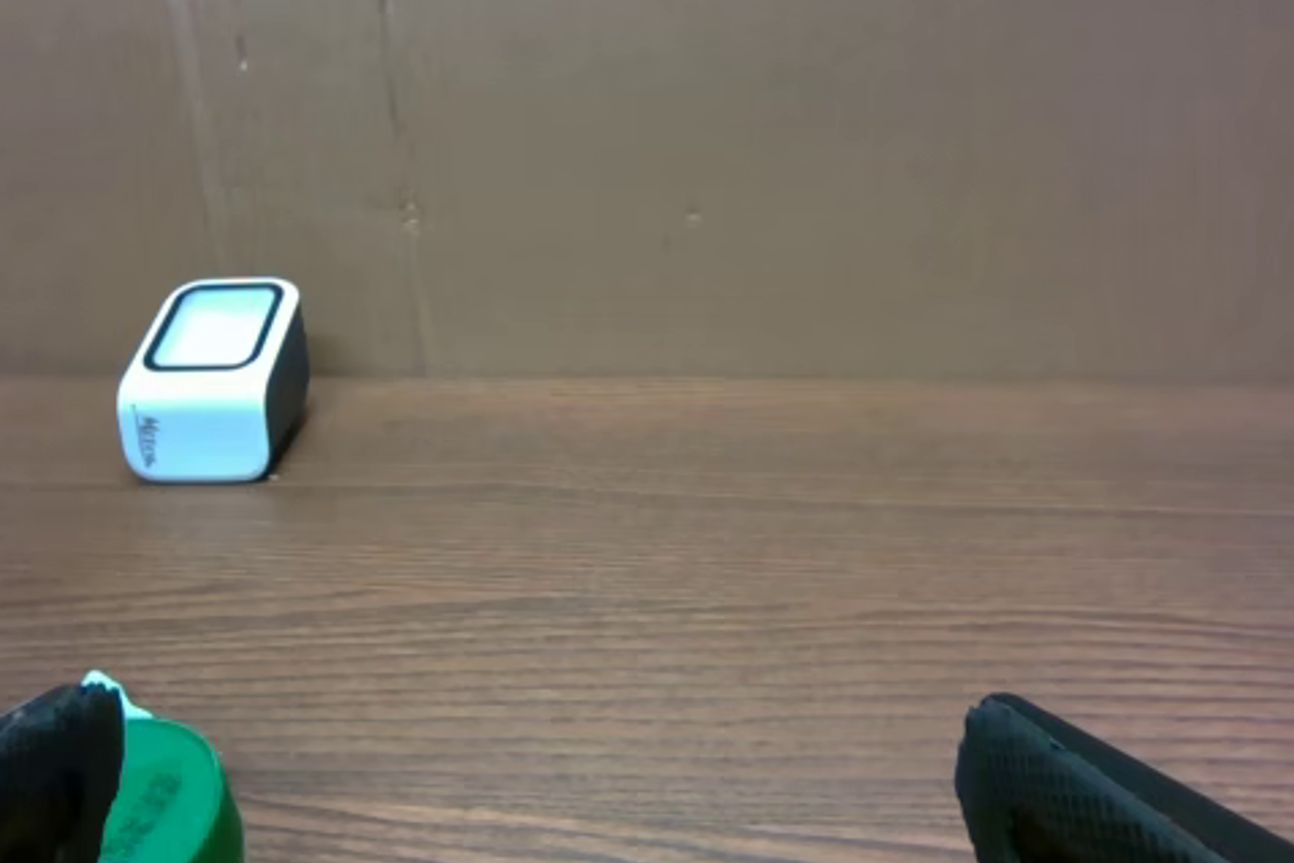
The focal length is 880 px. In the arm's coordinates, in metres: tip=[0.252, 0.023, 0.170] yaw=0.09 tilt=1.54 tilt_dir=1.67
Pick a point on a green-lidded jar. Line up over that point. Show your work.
Green-lidded jar: at (174, 823)
Where the gripper would land: below the image
Offset right in the image: about -0.093 m
Offset up in the image: about 0.072 m
Image right, in the arm's axes = (cos(yaw), sin(yaw)) = (cos(0.09), sin(0.09)) = (0.996, 0.090)
Image up, in the arm's axes = (-sin(yaw), cos(yaw)) = (-0.090, 0.996)
Move = offset right * image right + offset up * image up = -0.093 * (0.996, 0.090) + 0.072 * (-0.090, 0.996) = (-0.099, 0.063) m
Goal = tip + move = (0.252, 0.023) + (-0.099, 0.063) = (0.153, 0.086) m
Length of the move = sqrt((-0.099)^2 + 0.063^2) = 0.117 m
Already lined up (within 0.02 m)? 0.117 >= 0.02, so no
